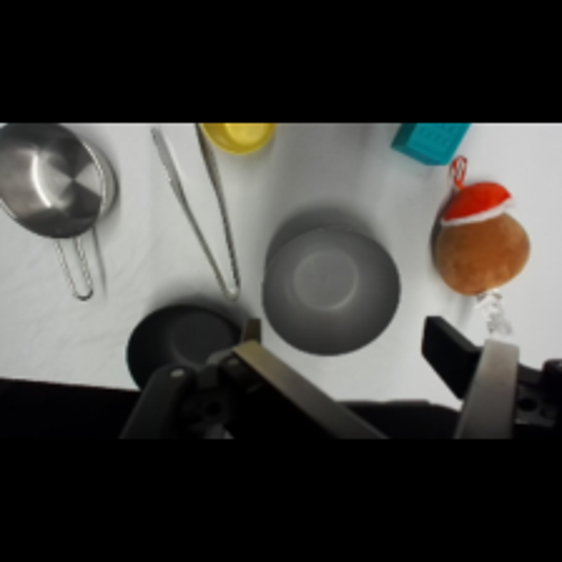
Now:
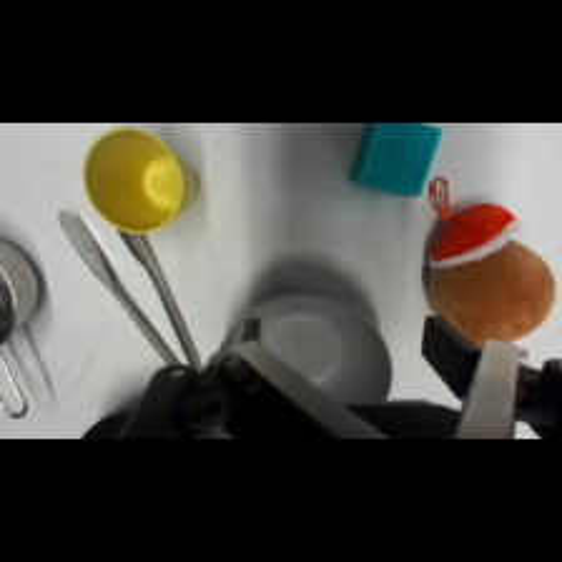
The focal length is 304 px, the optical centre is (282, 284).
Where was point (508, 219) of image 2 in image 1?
[506, 196]
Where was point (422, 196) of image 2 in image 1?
[445, 169]
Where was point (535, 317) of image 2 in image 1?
[512, 270]
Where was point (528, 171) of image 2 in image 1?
[526, 164]
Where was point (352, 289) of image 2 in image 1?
[375, 237]
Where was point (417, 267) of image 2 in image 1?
[430, 224]
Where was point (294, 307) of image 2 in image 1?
[327, 244]
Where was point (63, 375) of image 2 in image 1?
[119, 274]
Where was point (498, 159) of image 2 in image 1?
[507, 149]
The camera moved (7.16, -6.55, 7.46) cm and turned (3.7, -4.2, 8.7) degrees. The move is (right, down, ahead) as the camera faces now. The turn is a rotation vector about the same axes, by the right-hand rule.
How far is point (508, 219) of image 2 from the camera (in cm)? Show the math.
Same point in image 1: (506, 196)
Lens distortion: small
Corrected for the turn = (506, 196) rotated by (-3.7, 4.2, -8.7) degrees = (522, 177)
Parallax in y = 177 - 219 = -42 px
Pixels from centre = 177 - 284 = -107 px
Depth = (focal length * move down - pixels from centre * move ahead) / parallax = (304 * (-6.55) - (-107) * 7.46) / (-42) = (-1991.2 - (-798.22)) / (-42) = -1192.98 / (-42) = 28.4 cm
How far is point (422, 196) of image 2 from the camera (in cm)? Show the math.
Same point in image 1: (445, 169)
Lens distortion: small
Corrected for the turn = (445, 169) rotated by (-3.7, 4.2, -8.7) degrees = (452, 162)
Parallax in y = 162 - 196 = -34 px
Pixels from centre = 162 - 284 = -122 px
Depth = (focal length * move down - pixels from centre * move ahead) / parallax = (304 * (-6.55) - (-122) * 7.46) / (-34) = (-1991.2 - (-910.12)) / (-34) = -1081.08 / (-34) = 31.8 cm
